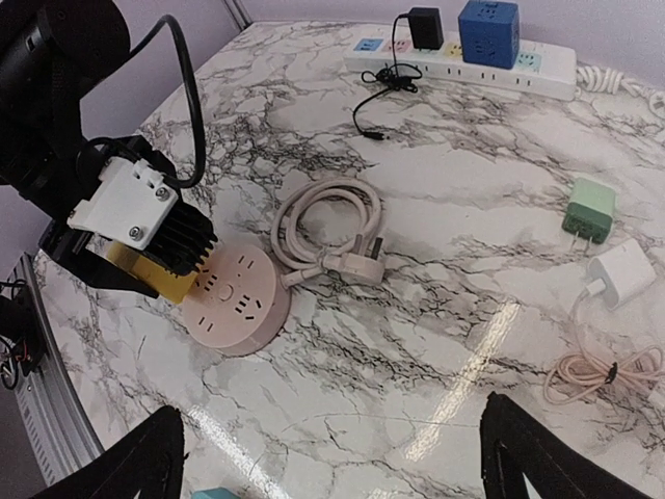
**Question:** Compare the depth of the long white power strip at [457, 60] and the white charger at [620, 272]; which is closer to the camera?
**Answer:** Should be the white charger.

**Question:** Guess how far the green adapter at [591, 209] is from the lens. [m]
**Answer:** I'd say 0.231 meters.

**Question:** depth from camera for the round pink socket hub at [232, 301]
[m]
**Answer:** It's 0.301 meters away.

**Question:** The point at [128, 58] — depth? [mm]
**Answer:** Somewhere near 148 millimeters.

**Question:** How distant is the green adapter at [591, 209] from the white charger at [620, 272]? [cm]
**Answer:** Around 5.8 centimeters.

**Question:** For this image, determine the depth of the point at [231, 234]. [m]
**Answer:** It's roughly 0.381 meters from the lens.

